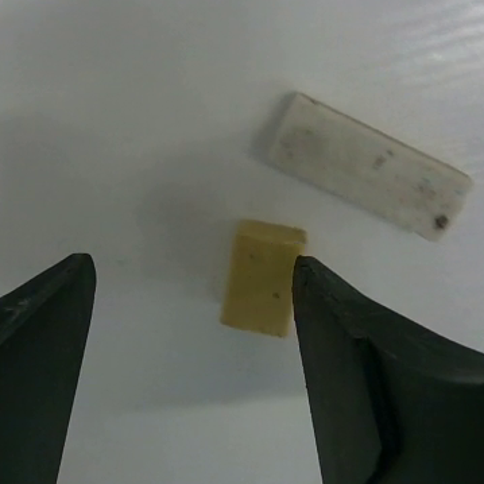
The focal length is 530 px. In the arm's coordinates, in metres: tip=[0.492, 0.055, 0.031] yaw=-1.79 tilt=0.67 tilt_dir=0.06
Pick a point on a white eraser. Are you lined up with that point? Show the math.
White eraser: pixel (322, 146)
Where the gripper would land if lowered vertically: (206, 244)
Gap right in the image ≈ 0.035 m
Gap up in the image ≈ 0.035 m
Image right, in the arm's axes = (cos(yaw), sin(yaw)) = (cos(-1.79), sin(-1.79)) = (-0.217, -0.976)
Image up, in the arm's axes = (-sin(yaw), cos(yaw)) = (0.976, -0.217)
Move = gap right × image right + gap up × image up = 0.035 × (-0.217, -0.976) + 0.035 × (0.976, -0.217) = (0.027, -0.042) m
Goal = tip + move = (0.492, 0.055) + (0.027, -0.042) = (0.519, 0.013) m
Distance to move = √(0.027² + (-0.042)²) = 0.050 m
Lined up (within 0.02 m)? 0.050 ≥ 0.02, so no
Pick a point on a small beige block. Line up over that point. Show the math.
Small beige block: pixel (266, 248)
Where the gripper would land if lowered vertically: (206, 244)
Gap right in the image ≈ 0.021 m
Gap up in the image ≈ 0.004 m
Image right, in the arm's axes = (cos(yaw), sin(yaw)) = (cos(-1.79), sin(-1.79)) = (-0.217, -0.976)
Image up, in the arm's axes = (-sin(yaw), cos(yaw)) = (0.976, -0.217)
Move = gap right × image right + gap up × image up = 0.021 × (-0.217, -0.976) + 0.004 × (0.976, -0.217) = (-0.001, -0.021) m
Goal = tip + move = (0.492, 0.055) + (-0.001, -0.021) = (0.491, 0.034) m
Distance to move = √((-0.001)² + (-0.021)²) = 0.021 m
Lined up already (within 0.02 m)? 0.021 ≥ 0.02, so no
